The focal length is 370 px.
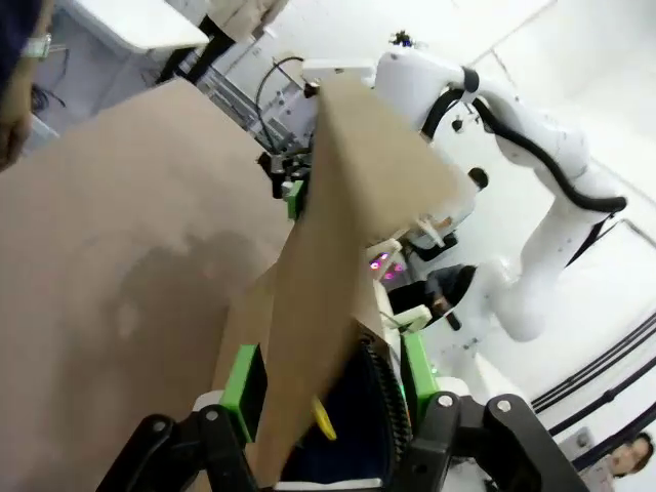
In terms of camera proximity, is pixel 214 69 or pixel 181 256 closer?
pixel 181 256

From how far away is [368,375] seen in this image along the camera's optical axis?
1.133 ft

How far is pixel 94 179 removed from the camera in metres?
0.332

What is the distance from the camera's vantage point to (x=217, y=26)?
6.543ft

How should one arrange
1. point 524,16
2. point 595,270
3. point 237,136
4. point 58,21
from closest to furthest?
point 237,136 → point 58,21 → point 595,270 → point 524,16

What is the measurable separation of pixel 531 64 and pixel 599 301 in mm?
2778

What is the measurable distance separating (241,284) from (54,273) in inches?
9.03

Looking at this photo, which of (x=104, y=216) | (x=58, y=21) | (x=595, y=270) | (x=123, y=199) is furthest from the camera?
(x=595, y=270)

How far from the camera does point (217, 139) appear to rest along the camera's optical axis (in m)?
0.632

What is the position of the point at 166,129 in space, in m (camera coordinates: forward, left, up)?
(0.508, 0.245, 0.186)

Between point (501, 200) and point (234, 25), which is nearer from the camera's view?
point (234, 25)

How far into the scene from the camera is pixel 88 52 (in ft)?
5.972

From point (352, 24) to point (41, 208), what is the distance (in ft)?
12.419

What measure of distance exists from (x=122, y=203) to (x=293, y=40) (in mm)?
3646

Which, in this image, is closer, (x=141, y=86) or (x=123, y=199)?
(x=123, y=199)

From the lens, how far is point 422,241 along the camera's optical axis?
2992mm

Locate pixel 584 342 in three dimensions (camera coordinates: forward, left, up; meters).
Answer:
(2.081, -1.771, -0.627)

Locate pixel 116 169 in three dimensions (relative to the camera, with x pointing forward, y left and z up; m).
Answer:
(0.369, 0.241, 0.094)

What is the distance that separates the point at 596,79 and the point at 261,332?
501.7 centimetres

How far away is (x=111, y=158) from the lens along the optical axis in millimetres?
370

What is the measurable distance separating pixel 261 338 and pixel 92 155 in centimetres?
28.1

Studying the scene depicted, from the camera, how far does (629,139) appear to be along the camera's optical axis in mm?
2636

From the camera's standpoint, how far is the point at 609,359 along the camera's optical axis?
191.0cm
